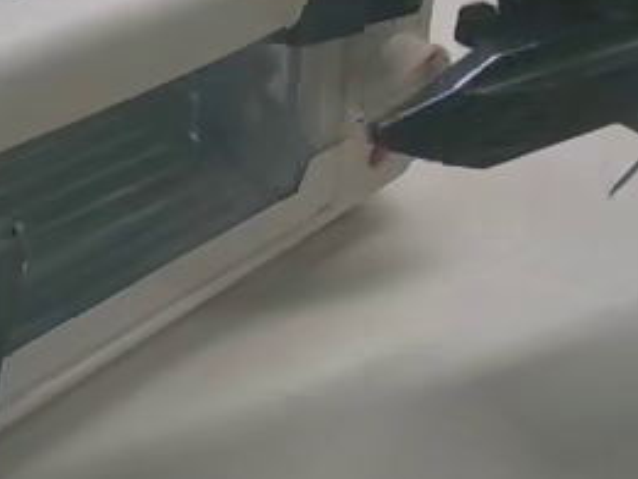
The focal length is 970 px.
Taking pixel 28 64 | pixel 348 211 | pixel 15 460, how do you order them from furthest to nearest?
pixel 348 211
pixel 15 460
pixel 28 64

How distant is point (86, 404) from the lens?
0.33 metres

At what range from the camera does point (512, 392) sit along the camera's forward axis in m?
0.34

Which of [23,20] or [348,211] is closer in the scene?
[23,20]

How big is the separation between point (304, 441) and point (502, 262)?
12.7 centimetres

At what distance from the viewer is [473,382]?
347 mm

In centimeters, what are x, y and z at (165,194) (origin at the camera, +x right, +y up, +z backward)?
(-5.6, 1.6, -34.7)

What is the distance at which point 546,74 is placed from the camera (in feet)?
0.76

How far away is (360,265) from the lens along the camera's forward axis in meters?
0.40

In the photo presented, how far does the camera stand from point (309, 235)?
0.41m

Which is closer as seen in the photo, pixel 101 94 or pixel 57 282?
pixel 101 94

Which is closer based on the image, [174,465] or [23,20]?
[23,20]

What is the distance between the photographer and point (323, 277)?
0.39m

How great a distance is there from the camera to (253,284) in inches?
15.09

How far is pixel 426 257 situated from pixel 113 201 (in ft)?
0.45

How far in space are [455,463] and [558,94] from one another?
138 mm

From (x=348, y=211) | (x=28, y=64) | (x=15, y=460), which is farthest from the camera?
(x=348, y=211)

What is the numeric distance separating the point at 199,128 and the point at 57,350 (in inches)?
4.30

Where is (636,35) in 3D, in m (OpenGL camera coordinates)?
(0.080, 0.052, -0.245)

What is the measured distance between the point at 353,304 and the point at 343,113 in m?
0.08

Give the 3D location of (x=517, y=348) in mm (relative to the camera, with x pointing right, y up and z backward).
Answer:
(73, -40, -362)

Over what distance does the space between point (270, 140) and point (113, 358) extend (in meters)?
0.10

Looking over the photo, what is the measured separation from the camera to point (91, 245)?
12.72 inches
